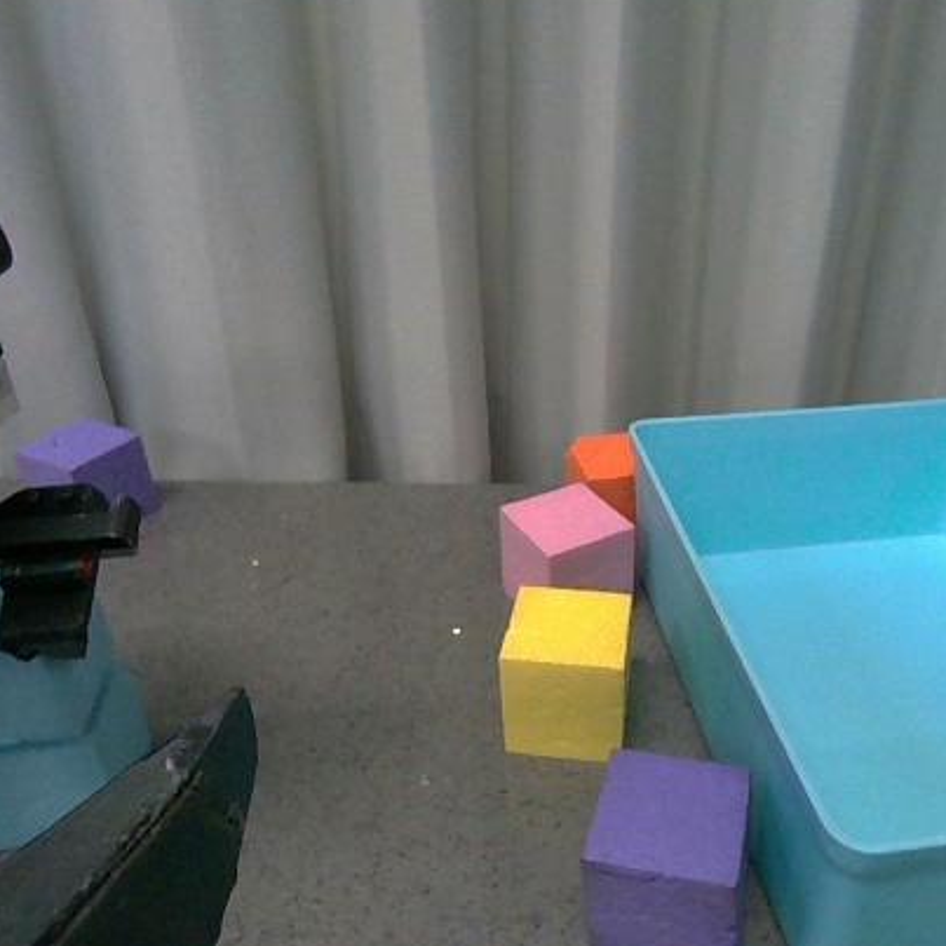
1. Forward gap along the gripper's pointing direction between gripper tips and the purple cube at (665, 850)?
The axial distance from the jaws to the purple cube at (665, 850) is 0.159 m.
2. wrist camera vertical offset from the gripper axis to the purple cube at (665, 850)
In the wrist camera image, the vertical offset of the purple cube at (665, 850) from the gripper's pointing line is 0.214 m down.
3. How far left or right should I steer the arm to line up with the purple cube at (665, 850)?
The lateral shift required before the jaws line up with the purple cube at (665, 850) is 0.037 m to the right.
